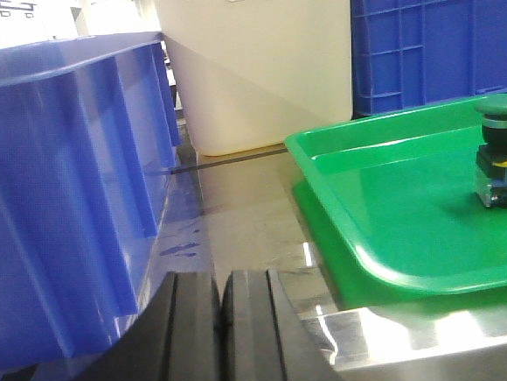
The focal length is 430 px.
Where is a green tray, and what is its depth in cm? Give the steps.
Location: (402, 229)
Endpoints: (309, 226), (475, 194)
Size in the image = √((475 − 309)² + (226 − 194)²) = 169 px
True size ≈ 12.8 cm
Distance = focal length × true size ÷ size in the image = 430 × 12.8 ÷ 169 = 32.6 cm
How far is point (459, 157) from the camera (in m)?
0.412
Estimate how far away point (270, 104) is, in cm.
54.0
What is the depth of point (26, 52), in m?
0.171
